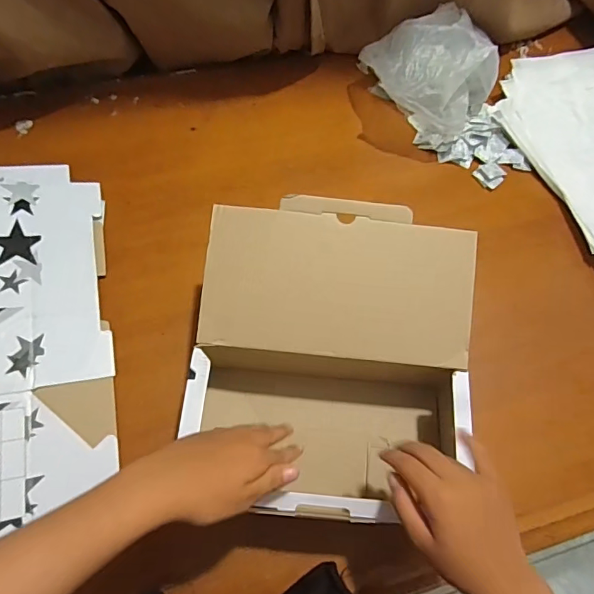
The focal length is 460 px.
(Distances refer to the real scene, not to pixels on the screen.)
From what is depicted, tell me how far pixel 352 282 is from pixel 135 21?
464mm

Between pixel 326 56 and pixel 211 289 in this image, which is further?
pixel 326 56

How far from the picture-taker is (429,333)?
1.558ft

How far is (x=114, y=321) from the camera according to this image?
569mm

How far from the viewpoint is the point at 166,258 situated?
0.613m

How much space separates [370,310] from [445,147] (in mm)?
341

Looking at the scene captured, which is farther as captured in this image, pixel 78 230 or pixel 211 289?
pixel 78 230

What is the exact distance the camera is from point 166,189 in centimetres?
64.6

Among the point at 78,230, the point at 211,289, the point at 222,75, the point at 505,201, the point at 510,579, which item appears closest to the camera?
the point at 510,579

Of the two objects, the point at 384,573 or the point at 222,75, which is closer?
the point at 384,573

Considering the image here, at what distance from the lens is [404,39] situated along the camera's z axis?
0.625m

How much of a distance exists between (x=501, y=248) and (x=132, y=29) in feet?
1.931

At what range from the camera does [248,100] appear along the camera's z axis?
2.371 feet

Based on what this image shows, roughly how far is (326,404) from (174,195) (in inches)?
13.90

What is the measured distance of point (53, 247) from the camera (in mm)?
579

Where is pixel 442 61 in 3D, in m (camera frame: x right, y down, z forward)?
(0.194, -0.314, 0.601)

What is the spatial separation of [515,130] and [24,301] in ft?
2.331

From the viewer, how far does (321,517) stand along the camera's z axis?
41.4cm

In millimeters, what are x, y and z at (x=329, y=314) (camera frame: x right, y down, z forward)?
(34, 18, 483)

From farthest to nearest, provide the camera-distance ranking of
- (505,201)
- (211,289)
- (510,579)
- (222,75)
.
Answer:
(222,75) → (505,201) → (211,289) → (510,579)

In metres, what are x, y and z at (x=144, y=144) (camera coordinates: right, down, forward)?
(-0.221, -0.221, 0.666)

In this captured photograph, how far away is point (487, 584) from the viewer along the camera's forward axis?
0.332 meters

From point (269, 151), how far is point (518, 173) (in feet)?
1.218
